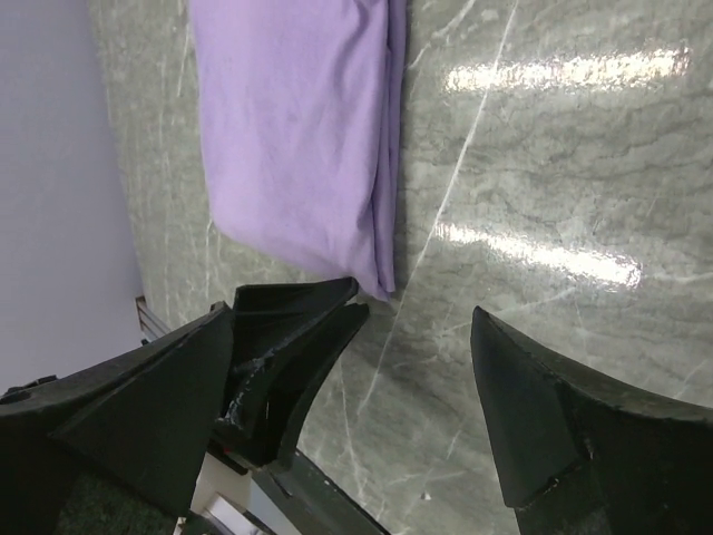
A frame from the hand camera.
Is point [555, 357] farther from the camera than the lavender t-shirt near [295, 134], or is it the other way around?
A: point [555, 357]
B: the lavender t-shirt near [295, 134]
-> B
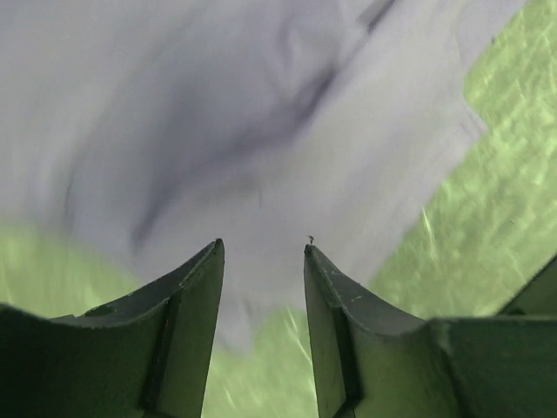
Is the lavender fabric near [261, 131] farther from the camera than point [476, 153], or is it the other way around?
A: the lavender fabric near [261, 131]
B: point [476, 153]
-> B
